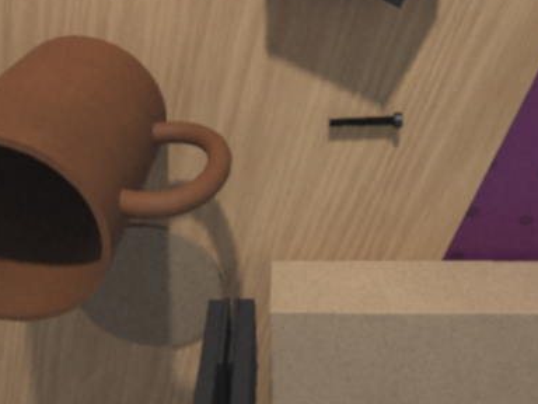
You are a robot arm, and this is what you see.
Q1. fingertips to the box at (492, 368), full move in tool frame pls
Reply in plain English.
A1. Travel 0.120 metres to the right, 0.153 metres down and 0.141 metres forward.

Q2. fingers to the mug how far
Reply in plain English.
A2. It measures 0.187 metres.

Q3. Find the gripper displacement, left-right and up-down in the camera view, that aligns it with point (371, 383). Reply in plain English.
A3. Slide 0.058 metres to the right and 0.165 metres down.

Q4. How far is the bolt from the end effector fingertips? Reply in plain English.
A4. The bolt is 0.187 metres away.

